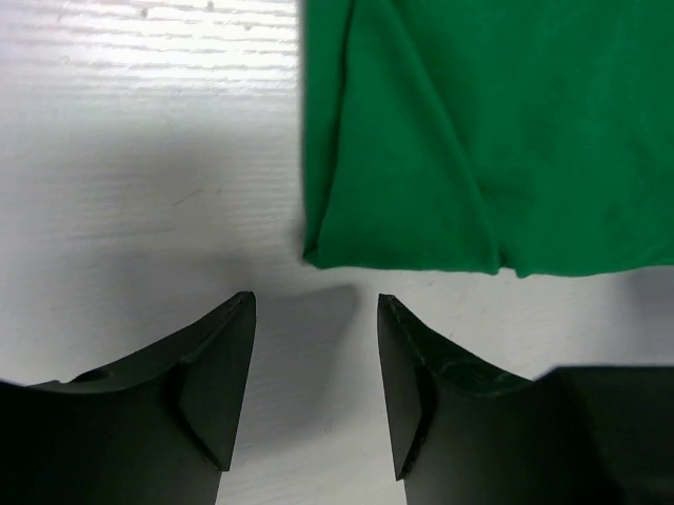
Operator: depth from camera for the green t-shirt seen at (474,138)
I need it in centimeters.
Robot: 15.5 centimeters
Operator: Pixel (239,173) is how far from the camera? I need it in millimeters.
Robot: 138 millimeters
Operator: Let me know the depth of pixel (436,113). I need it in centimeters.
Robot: 14.4 centimeters
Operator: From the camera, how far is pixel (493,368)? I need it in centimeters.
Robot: 8.1 centimeters
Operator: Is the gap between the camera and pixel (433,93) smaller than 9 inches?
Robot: yes
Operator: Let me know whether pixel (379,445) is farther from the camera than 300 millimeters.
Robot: no
